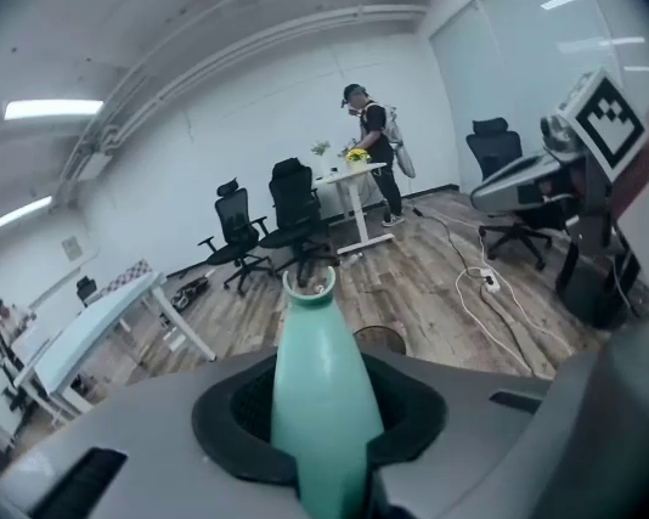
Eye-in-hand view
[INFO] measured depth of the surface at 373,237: 2.0 m
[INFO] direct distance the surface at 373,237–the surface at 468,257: 1.0 m
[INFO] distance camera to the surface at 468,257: 1.3 m
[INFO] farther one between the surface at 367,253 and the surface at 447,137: the surface at 447,137
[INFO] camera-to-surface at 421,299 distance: 1.1 m
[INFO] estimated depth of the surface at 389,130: 1.6 m
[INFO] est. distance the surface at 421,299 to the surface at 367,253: 0.8 m
